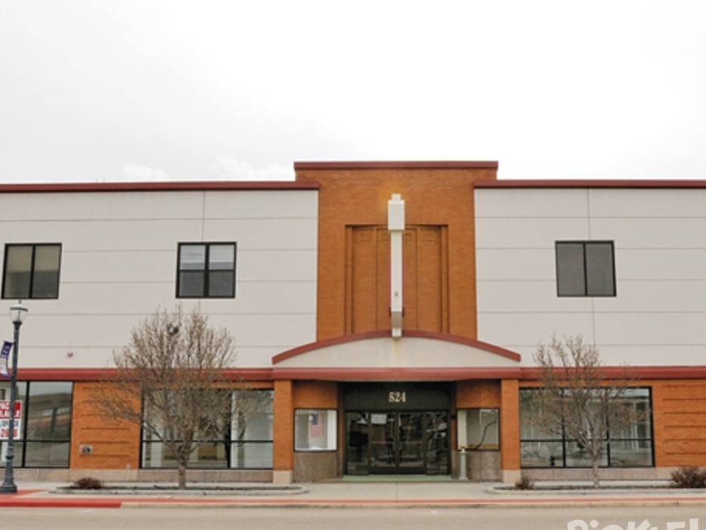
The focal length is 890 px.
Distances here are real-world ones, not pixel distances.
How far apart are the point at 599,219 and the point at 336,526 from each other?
1492 cm

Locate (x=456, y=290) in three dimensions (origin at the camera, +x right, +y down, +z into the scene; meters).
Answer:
(3.10, 0.76, 26.51)

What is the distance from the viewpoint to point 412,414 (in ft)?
87.7

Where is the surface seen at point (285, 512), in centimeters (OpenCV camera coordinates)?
(-140, 516, 1851)

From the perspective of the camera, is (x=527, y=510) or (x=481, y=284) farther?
(x=481, y=284)

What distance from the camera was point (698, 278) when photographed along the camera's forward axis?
85.8 ft

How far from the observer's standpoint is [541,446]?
83.5ft

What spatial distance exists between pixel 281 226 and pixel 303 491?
824 cm

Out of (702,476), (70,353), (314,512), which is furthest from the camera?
(70,353)

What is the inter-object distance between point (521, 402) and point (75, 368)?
13064 mm

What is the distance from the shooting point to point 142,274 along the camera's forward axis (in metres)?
27.0

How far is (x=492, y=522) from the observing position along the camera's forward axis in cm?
1575

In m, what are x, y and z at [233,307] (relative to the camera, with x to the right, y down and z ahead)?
(-3.54, 1.25, 26.49)

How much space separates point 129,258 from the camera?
2708 cm

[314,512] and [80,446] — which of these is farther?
[80,446]

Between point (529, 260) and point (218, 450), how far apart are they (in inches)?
421

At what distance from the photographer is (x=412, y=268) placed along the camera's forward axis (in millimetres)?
27082

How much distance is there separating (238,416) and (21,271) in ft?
26.8

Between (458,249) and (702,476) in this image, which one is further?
(458,249)

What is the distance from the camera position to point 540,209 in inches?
1053

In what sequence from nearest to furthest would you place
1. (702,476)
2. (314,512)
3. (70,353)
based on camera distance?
(314,512) → (702,476) → (70,353)

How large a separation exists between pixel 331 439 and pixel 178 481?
483 cm

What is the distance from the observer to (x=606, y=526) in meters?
15.1
